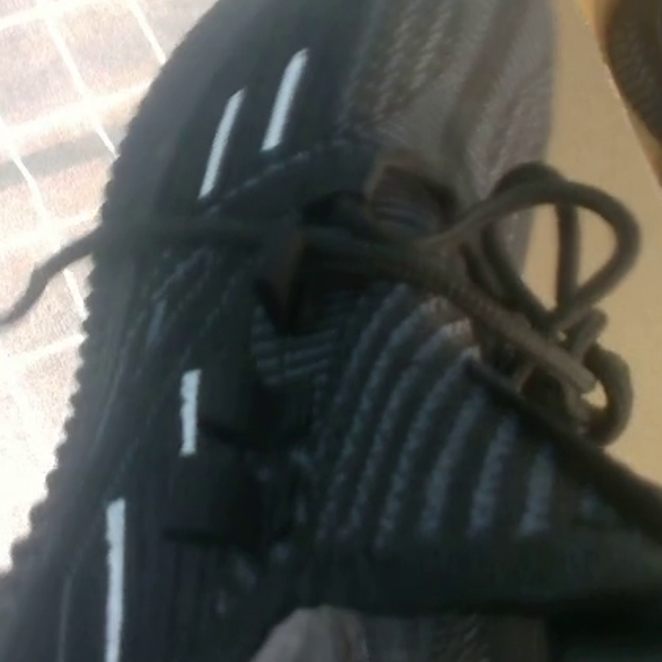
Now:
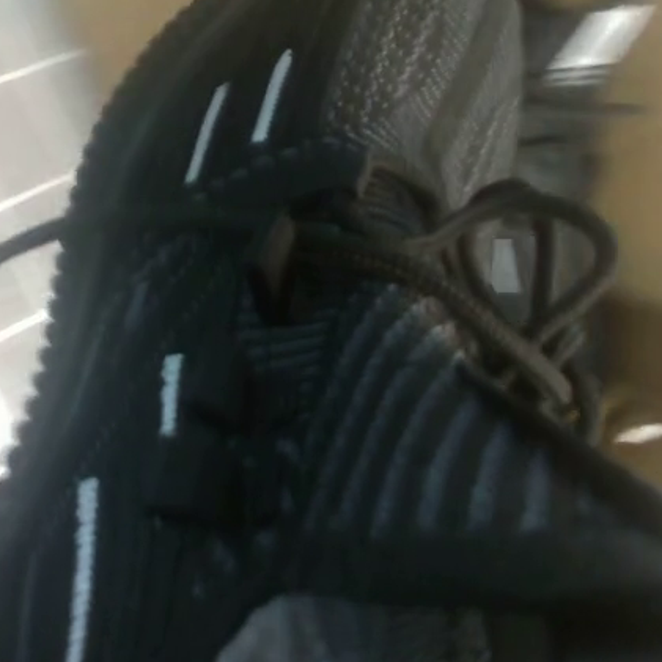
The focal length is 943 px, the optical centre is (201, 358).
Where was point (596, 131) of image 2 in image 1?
out of view
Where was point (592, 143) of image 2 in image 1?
out of view
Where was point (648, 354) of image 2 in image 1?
out of view
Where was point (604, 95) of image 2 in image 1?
out of view
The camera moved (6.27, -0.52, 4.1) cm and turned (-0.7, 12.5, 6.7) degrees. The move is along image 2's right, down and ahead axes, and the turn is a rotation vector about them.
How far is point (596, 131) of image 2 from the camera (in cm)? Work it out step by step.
In image 1: out of view, so can't triangulate
Depth by eye ≈ 43.8 cm
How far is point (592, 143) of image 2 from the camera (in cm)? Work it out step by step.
In image 1: out of view, so can't triangulate
Depth by eye ≈ 44.2 cm
